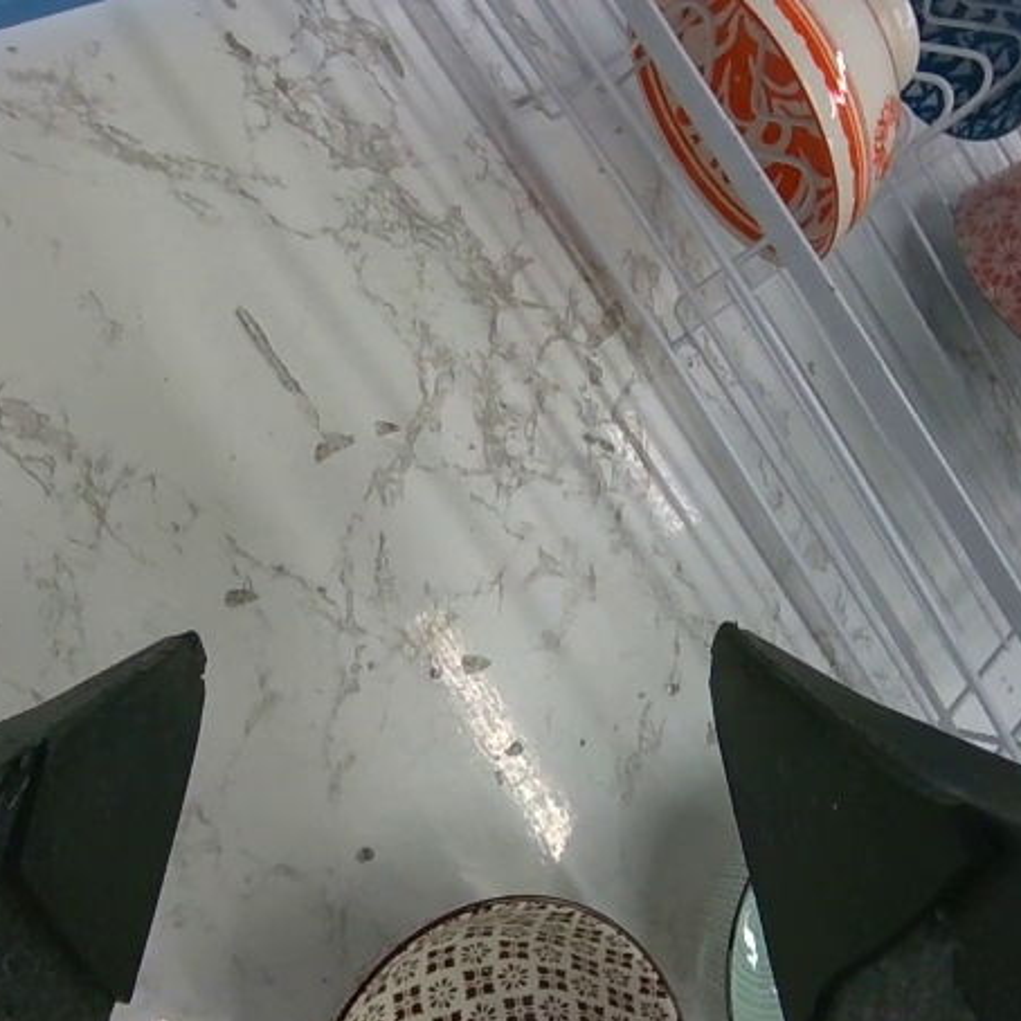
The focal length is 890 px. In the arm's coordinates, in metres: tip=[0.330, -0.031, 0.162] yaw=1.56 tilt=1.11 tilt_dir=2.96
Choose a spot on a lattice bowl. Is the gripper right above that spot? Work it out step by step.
Lattice bowl: at (509, 1004)
Spot straight below the gripper: (313, 690)
Gap right in the image ≈ 0.065 m
Gap up in the image ≈ -0.101 m
Image right, in the arm's axes = (cos(yaw), sin(yaw)) = (cos(1.56), sin(1.56)) = (0.011, 1.000)
Image up, in the arm's axes = (-sin(yaw), cos(yaw)) = (-1.000, 0.011)
Move = gap right × image right + gap up × image up = 0.065 × (0.011, 1.000) + (-0.101) × (-1.000, 0.011) = (0.102, 0.064) m
Goal = tip + move = (0.330, -0.031) + (0.102, 0.064) = (0.432, 0.033) m
Length of the move = √(0.102² + 0.064²) = 0.120 m
Lined up (within 0.02 m)? 0.120 ≥ 0.02, so no
